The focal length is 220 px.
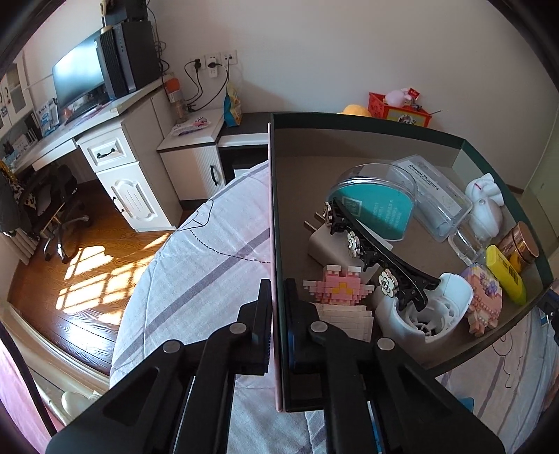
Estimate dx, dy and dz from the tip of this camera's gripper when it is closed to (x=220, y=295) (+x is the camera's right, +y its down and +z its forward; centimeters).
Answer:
(-3.8, 1.1, 1.2)

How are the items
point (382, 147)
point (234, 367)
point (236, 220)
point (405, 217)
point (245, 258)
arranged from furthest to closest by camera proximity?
point (382, 147) → point (236, 220) → point (245, 258) → point (405, 217) → point (234, 367)

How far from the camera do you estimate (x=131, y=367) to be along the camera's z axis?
10.4 centimetres

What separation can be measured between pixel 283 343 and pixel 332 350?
2.0 cm

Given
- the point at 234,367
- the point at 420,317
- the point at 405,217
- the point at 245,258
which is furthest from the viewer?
the point at 245,258

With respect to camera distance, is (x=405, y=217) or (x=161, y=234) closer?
(x=405, y=217)

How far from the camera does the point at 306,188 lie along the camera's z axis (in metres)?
0.20

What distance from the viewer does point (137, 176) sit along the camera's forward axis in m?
0.79

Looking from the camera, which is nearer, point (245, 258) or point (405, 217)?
point (405, 217)

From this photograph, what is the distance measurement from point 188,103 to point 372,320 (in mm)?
1320

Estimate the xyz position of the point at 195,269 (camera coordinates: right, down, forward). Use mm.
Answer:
(-61, 30, 155)

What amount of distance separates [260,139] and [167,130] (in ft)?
1.64

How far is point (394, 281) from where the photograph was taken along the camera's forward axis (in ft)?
0.32

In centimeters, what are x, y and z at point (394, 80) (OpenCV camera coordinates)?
(70.1, -87.9, 88.8)

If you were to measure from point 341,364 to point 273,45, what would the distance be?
1.23 metres

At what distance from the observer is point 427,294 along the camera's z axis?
0.319ft

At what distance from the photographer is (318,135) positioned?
0.705 feet

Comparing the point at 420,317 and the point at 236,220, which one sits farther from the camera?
the point at 236,220

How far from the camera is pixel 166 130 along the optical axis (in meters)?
0.92

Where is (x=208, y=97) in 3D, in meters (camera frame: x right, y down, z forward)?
(-0.372, -0.746, 1.001)

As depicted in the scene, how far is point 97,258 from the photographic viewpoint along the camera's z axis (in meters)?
0.99

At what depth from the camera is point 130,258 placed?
996mm

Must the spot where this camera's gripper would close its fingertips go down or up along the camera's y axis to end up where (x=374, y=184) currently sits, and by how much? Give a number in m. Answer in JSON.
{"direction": "up", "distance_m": 0.066}

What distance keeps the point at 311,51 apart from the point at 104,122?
3.379ft

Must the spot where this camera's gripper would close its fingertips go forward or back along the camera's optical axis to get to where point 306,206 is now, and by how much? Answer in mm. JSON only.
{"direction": "forward", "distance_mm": 57}

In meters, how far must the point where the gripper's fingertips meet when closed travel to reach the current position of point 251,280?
0.03

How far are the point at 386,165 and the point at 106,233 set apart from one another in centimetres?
155.2
